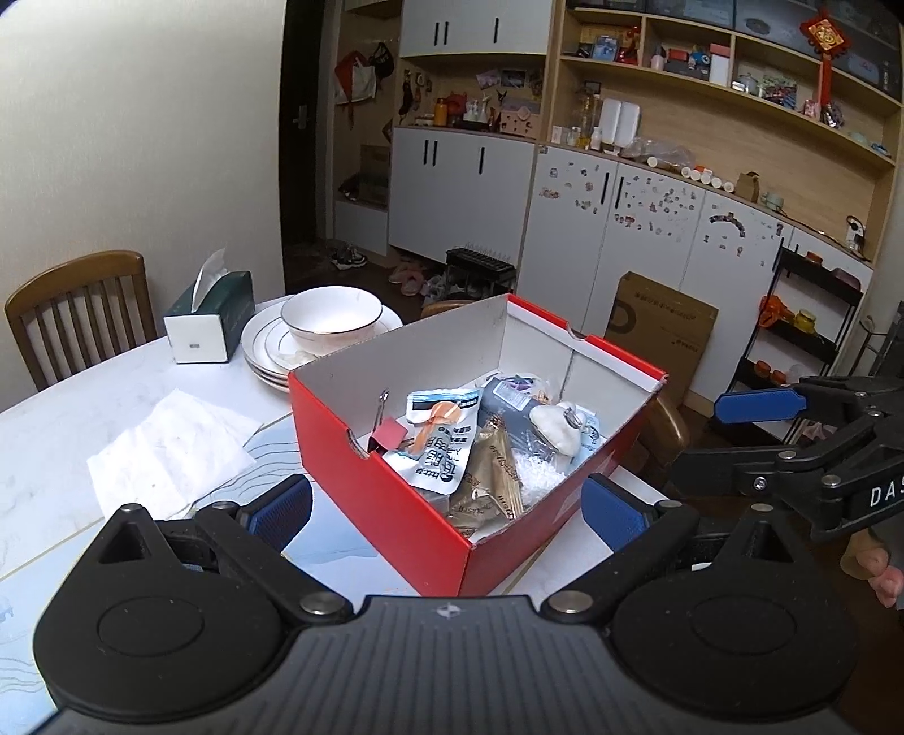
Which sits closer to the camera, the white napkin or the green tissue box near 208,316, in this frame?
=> The white napkin is closest.
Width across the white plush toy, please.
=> It's about 0.046 m across.
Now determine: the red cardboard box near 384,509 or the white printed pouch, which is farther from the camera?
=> The more distant is the white printed pouch.
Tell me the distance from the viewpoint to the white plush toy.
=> That's 0.352 m.
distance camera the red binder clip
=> I'd estimate 0.382 m.
